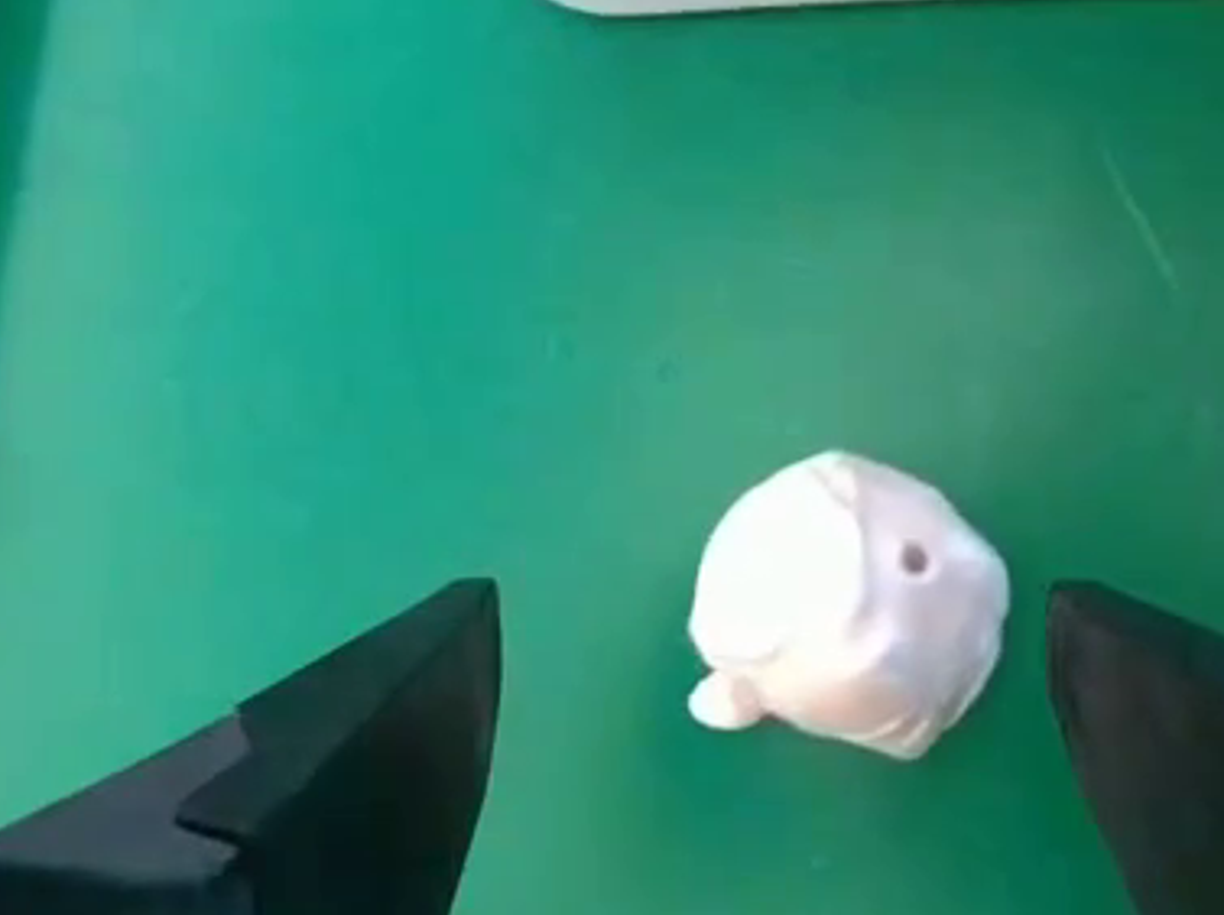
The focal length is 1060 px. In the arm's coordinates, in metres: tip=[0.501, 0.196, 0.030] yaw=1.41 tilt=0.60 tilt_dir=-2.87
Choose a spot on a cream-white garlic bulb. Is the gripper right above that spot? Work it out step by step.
Cream-white garlic bulb: pixel (852, 608)
Spot straight below the gripper: (793, 645)
Offset right in the picture ≈ 0.006 m
Offset up in the picture ≈ 0.004 m
Picture right, in the arm's axes = (cos(yaw), sin(yaw)) = (cos(1.41), sin(1.41)) = (0.160, 0.987)
Picture up, in the arm's axes = (-sin(yaw), cos(yaw)) = (-0.987, 0.160)
Move = offset right × picture right + offset up × picture up = 0.006 × (0.160, 0.987) + 0.004 × (-0.987, 0.160) = (-0.003, 0.007) m
Goal = tip + move = (0.501, 0.196) + (-0.003, 0.007) = (0.498, 0.203) m
Length of the move = √((-0.003)² + 0.007²) = 0.008 m
Lined up (within 0.02 m)? 0.008 < 0.02, so yes
